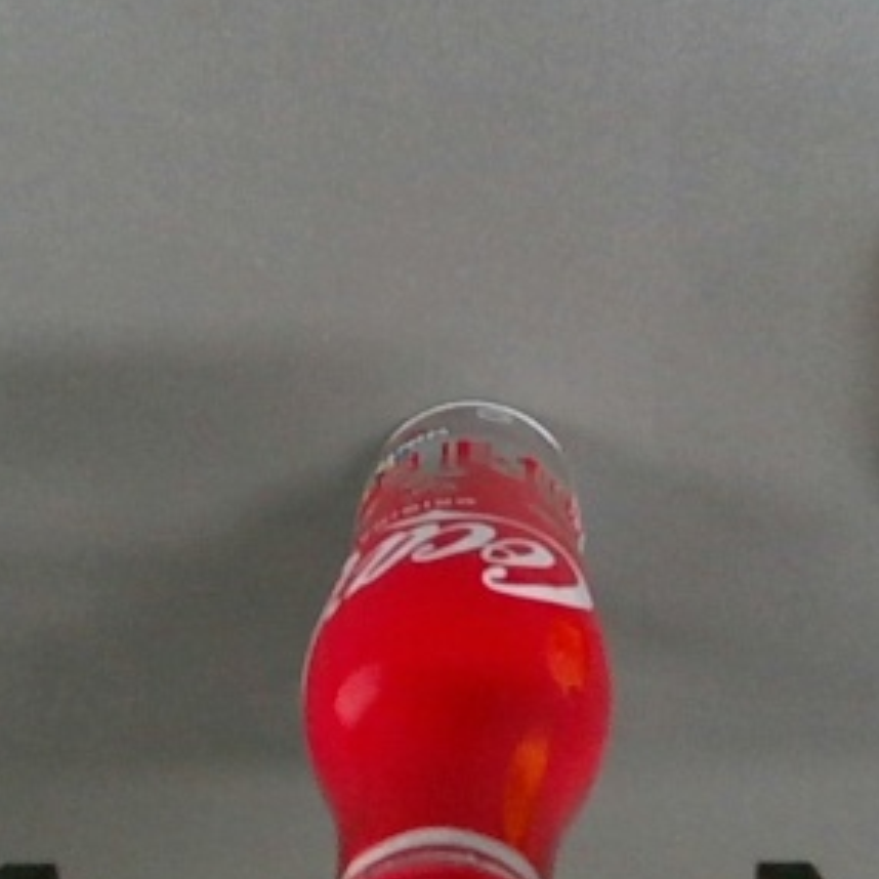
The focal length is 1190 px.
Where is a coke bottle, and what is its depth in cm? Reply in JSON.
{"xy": [459, 686], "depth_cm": 16.5}
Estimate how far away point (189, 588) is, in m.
0.308
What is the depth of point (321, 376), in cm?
29.0
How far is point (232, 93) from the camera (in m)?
0.270
